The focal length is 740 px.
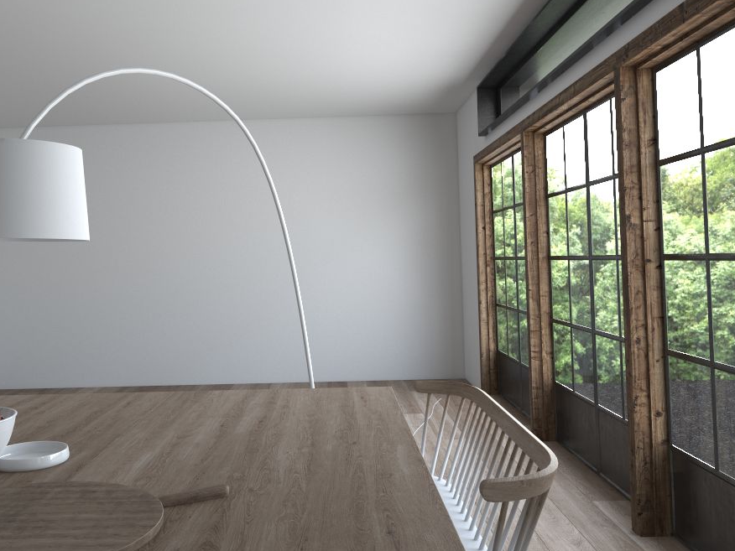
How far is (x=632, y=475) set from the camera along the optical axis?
11.8 ft

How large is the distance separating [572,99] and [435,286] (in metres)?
3.97

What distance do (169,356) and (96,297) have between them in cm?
103

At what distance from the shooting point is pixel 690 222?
324cm

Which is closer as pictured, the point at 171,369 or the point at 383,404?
the point at 383,404

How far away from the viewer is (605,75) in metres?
3.70

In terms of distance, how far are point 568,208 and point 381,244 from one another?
335cm

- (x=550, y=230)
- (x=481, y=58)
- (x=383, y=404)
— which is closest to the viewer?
(x=383, y=404)

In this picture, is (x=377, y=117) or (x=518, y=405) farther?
(x=377, y=117)

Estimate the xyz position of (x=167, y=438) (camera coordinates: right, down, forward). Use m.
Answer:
(-0.64, 0.52, 2.35)

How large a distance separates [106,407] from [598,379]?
283 centimetres

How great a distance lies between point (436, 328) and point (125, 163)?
3812mm

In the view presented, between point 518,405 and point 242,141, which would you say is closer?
point 518,405

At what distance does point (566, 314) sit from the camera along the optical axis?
4.97m

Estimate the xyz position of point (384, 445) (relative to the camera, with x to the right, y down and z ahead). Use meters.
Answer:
(0.05, 0.50, 2.23)

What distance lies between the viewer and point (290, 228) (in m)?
7.94

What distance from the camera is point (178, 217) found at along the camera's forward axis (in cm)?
788

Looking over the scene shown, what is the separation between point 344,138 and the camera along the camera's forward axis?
26.0ft

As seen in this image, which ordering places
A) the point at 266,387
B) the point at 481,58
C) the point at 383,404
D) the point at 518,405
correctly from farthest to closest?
the point at 266,387 > the point at 518,405 > the point at 481,58 > the point at 383,404

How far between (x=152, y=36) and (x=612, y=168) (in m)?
3.05

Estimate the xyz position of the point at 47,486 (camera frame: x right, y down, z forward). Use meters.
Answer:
(-0.78, 0.52, 1.79)

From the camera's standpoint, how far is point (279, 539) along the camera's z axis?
150 centimetres

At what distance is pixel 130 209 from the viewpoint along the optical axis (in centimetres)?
785
